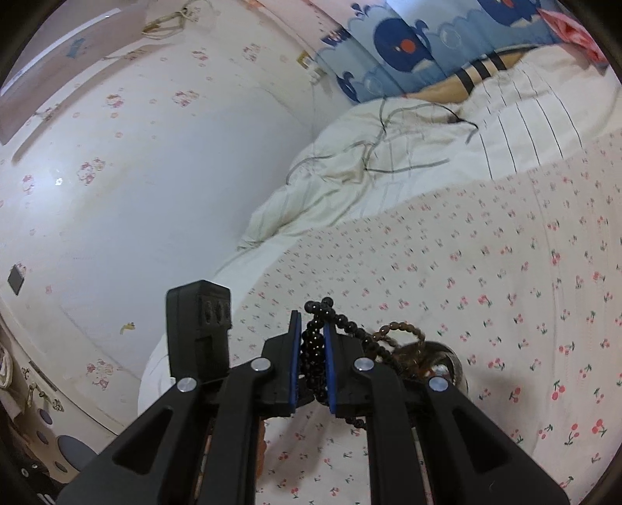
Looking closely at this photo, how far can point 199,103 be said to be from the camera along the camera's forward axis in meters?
0.802

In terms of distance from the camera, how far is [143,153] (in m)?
0.674

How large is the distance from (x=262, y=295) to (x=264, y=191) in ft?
1.648

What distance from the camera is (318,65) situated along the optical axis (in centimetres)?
74.9

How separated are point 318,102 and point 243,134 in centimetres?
36.4

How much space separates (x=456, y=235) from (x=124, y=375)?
988mm

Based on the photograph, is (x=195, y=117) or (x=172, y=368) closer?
(x=172, y=368)

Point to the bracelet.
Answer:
[401,326]

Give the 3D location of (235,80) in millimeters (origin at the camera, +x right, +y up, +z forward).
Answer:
(-382, 897, 895)

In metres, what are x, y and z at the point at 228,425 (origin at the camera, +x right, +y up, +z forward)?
(-0.022, -0.043, 0.049)

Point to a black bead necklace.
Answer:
[316,342]

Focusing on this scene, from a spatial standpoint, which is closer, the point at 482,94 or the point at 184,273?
the point at 482,94

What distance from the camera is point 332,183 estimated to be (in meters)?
0.743

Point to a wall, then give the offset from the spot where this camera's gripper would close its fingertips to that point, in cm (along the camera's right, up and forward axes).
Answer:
(136, 194), offset (-62.5, 27.0, 52.7)

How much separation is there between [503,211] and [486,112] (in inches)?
14.80

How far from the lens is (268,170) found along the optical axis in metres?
0.912

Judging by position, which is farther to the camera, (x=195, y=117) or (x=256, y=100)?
(x=256, y=100)

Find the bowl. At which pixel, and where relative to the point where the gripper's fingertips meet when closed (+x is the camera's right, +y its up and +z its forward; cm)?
[453, 363], offset (12.3, -5.4, 4.0)

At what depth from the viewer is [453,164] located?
1.321 feet

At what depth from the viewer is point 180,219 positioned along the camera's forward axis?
734 mm

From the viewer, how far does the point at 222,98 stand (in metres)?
0.856
